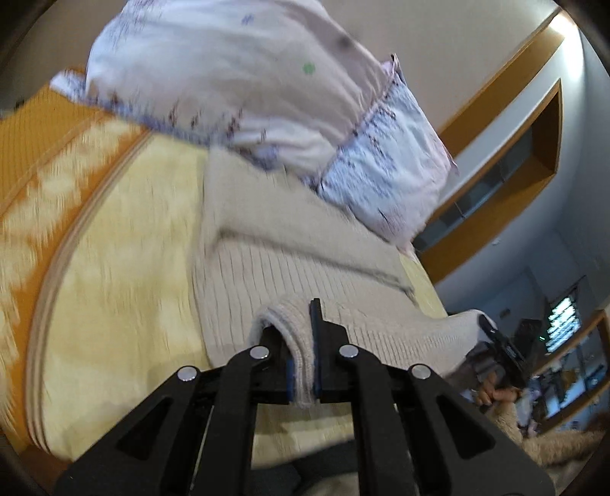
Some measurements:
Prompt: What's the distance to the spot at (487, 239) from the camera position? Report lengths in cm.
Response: 146.1 centimeters

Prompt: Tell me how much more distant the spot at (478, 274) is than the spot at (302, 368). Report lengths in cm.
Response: 191.8 centimeters

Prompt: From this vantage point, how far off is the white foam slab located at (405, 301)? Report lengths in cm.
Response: not found

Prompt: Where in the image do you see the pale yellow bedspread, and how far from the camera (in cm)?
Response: (122, 267), 14.9 centimeters

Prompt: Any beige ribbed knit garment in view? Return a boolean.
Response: true

